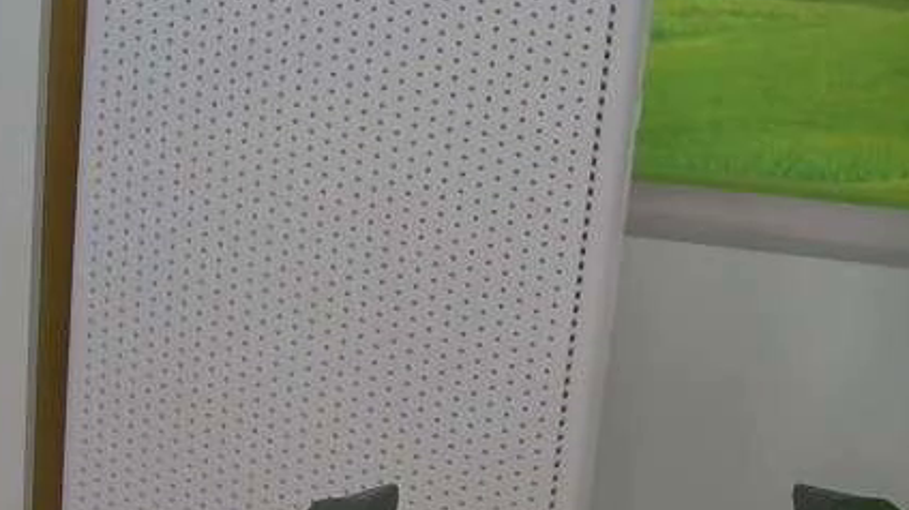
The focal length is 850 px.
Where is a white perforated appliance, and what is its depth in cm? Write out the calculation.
Pixel: (346, 275)
Endpoints: (74, 294), (609, 325)
Apparent span = √((609 − 74)² + (325 − 294)²) = 536 px
Real span ≈ 55.1 cm
Depth = focal length × real span ÷ apparent span = 850 × 55.1 ÷ 536 = 87.4 cm
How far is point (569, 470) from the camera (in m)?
0.821
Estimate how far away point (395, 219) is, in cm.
81.0
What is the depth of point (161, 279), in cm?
85.0
